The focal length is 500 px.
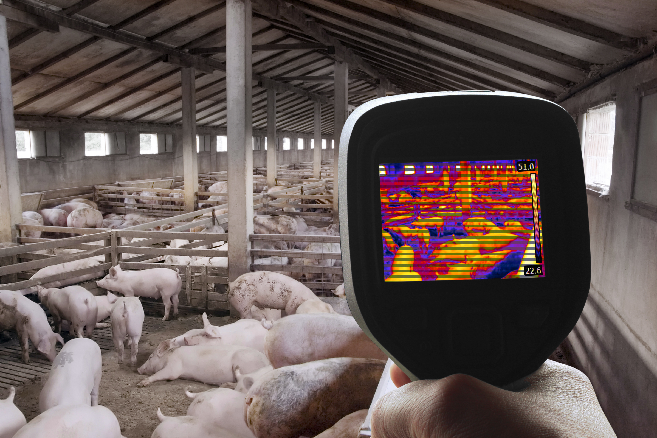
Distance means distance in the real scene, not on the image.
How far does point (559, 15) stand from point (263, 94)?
62.9 feet

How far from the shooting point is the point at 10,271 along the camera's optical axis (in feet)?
20.7

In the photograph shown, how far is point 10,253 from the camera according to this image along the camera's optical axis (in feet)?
22.0

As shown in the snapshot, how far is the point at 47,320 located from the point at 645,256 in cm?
580

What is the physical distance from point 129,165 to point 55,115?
4.19 metres

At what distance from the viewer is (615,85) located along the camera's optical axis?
412cm

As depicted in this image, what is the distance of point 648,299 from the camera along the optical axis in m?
3.09

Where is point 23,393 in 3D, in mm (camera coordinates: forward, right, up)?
(4777, -2940, -1680)

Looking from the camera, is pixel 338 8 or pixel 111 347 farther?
pixel 338 8

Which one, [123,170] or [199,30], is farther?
[123,170]

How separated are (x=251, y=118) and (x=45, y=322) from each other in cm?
466

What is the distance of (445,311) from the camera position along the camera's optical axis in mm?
915

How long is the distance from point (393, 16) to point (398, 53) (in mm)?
2858

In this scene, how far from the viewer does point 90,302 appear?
5.84 m

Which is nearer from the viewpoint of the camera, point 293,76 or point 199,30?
point 199,30

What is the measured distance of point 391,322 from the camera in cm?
91

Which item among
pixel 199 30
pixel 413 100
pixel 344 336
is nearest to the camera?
pixel 413 100

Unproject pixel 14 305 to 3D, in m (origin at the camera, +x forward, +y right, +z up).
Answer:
(5.43, -3.44, -0.94)

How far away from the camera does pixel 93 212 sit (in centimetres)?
1184

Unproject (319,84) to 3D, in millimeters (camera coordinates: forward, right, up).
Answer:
(22969, -427, 6229)

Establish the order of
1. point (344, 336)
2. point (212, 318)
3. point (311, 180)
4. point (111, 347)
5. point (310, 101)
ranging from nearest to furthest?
point (344, 336) → point (111, 347) → point (212, 318) → point (311, 180) → point (310, 101)

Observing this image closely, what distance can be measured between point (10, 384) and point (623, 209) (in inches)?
231

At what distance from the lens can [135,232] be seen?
759 centimetres
